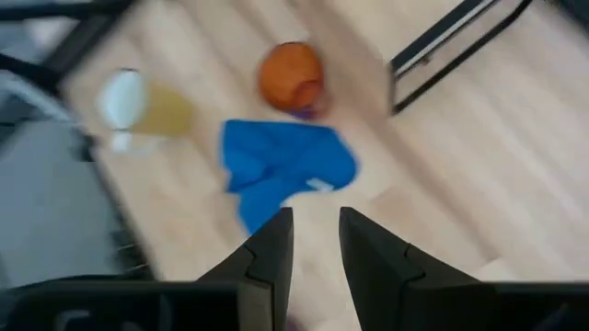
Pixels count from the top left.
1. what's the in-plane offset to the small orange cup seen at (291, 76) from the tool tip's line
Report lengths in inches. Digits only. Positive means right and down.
(-0.5, -1.2)
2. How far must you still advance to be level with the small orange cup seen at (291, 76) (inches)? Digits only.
11.0
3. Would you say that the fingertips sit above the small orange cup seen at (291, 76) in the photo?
no
